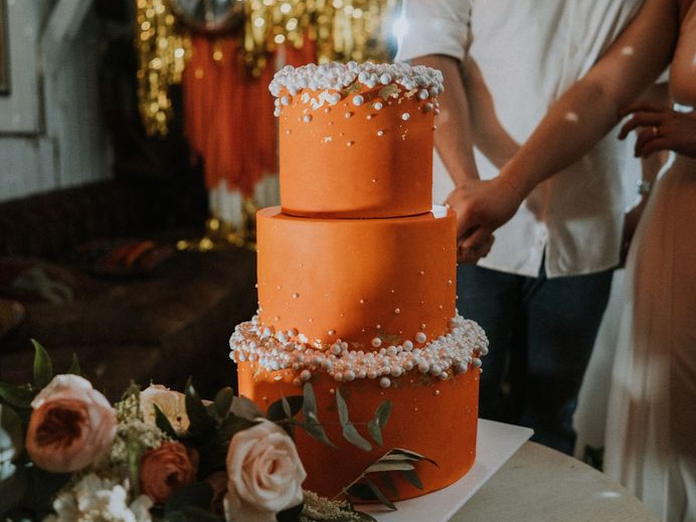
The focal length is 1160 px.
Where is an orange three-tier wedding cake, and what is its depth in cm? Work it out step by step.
Location: (363, 276)
Edge pixels: (342, 64), (396, 496)
Apparent span = √((396 − 342)² + (496 − 64)²) = 435 px
Real span ≈ 47.5 cm
Depth = focal length × real span / apparent span = 1160 × 47.5 / 435 = 126.7 cm
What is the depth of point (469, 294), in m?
1.750
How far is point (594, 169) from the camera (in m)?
1.773
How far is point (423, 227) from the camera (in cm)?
127.5
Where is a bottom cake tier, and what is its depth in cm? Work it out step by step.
Location: (406, 425)
Edge pixels: (239, 391), (475, 438)
Apparent span = √((475 − 239)² + (438 − 391)²) = 241 px
Real span ≈ 26.0 cm
Depth = focal length × real span / apparent span = 1160 × 26.0 / 241 = 125.1 cm
